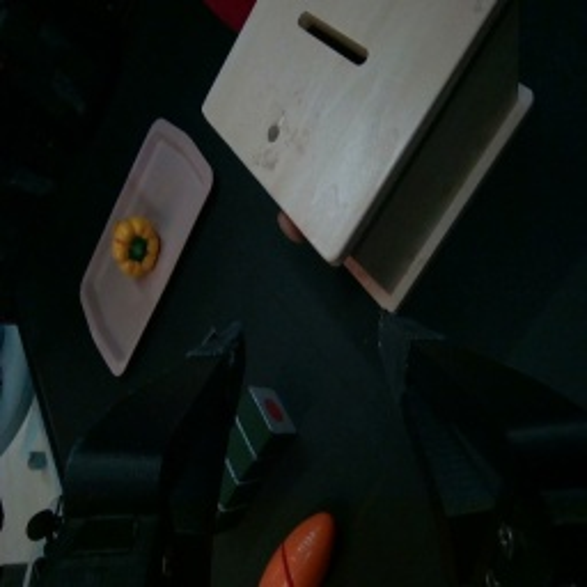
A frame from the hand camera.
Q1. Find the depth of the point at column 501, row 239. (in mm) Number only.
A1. 222

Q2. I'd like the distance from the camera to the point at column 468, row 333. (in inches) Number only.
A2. 8.7

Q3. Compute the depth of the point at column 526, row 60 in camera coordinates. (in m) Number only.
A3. 0.234

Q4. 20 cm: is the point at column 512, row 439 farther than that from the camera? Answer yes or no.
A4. no

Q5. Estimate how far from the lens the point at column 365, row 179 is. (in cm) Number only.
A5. 16.8

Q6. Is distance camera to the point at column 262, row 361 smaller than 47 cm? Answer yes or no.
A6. yes

